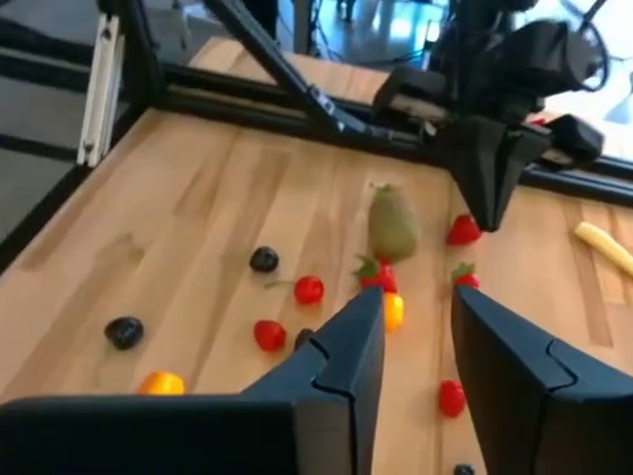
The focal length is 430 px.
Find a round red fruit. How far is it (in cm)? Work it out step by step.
Location: (450, 395)
Edges: (451, 380), (451, 416)
Size in pixels = 416 - 380 = 36 px
Physical size ≈ 2.6 cm
Distance = focal length × physical size / size in pixels = 430 × 2.6 / 36 = 31.1 cm
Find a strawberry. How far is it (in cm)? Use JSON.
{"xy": [375, 272], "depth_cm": 38.4}
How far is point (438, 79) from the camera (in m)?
0.310
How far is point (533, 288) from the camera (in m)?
0.425
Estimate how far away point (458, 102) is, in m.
0.321
